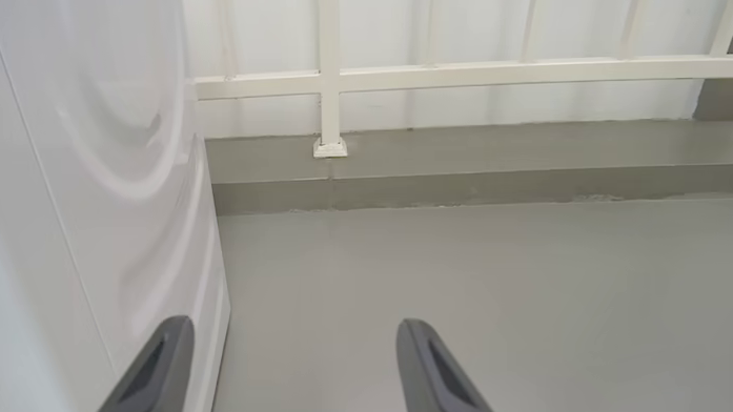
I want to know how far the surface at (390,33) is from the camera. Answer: 102.5 cm
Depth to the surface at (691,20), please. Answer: 107.6 cm
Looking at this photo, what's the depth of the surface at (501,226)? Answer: 98.7 cm
